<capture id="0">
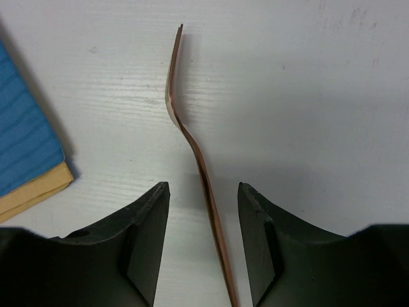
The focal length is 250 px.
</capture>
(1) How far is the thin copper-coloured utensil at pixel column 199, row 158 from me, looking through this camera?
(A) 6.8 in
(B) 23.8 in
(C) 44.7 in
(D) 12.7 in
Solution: (A)
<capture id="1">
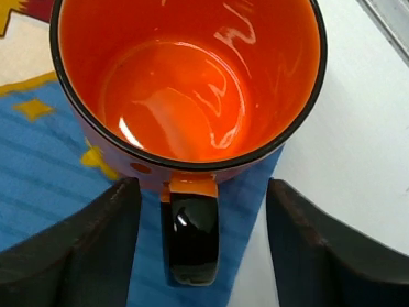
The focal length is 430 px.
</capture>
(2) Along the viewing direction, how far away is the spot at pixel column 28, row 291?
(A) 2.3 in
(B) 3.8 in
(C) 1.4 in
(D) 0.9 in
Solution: (A)
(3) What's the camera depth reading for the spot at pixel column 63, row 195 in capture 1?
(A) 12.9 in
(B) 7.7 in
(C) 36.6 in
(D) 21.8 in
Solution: (B)
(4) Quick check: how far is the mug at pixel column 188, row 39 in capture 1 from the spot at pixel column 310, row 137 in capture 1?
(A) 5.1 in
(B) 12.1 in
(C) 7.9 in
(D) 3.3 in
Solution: (D)
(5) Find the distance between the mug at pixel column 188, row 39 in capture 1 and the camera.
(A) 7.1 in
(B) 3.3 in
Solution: (A)
